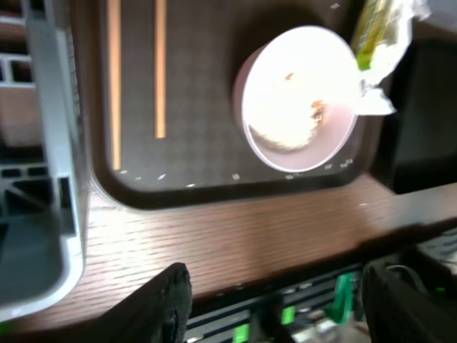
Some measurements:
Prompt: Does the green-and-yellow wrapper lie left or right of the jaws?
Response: right

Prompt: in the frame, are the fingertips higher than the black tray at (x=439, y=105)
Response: no

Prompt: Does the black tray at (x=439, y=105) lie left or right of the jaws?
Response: right

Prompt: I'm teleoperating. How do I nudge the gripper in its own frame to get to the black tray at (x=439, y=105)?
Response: right: 23.2 centimeters; down: 3.3 centimeters; forward: 35.8 centimeters

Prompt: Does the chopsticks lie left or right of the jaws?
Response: left

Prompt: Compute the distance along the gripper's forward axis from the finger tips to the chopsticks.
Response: about 15.3 centimeters

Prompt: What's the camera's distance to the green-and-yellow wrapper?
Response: about 27.7 centimeters

